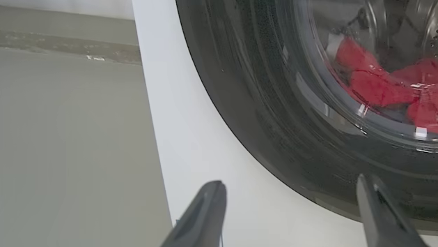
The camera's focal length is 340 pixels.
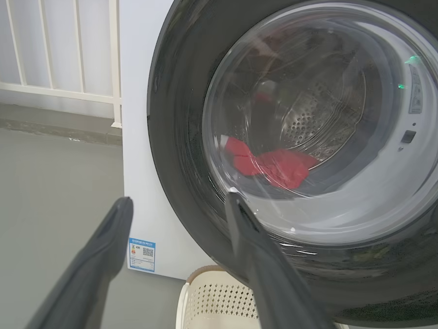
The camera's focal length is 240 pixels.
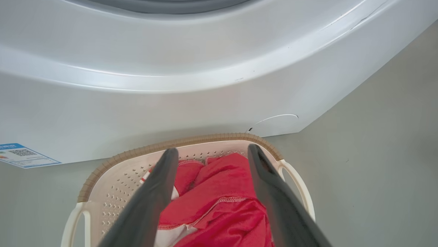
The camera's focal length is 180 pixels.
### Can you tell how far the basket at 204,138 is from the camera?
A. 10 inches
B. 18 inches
A

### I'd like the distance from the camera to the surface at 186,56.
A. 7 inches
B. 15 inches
A

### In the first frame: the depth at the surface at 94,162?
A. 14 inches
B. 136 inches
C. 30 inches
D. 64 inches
C

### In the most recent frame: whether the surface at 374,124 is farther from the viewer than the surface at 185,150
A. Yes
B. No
A

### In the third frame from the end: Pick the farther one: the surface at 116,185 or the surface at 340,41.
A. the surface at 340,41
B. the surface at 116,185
B

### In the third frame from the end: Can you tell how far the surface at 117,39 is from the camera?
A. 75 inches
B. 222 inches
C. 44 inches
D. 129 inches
C

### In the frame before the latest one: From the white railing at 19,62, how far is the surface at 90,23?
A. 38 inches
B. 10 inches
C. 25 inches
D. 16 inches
D

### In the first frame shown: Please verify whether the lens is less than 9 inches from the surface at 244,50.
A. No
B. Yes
A

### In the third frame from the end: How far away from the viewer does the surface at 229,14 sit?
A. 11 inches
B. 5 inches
A

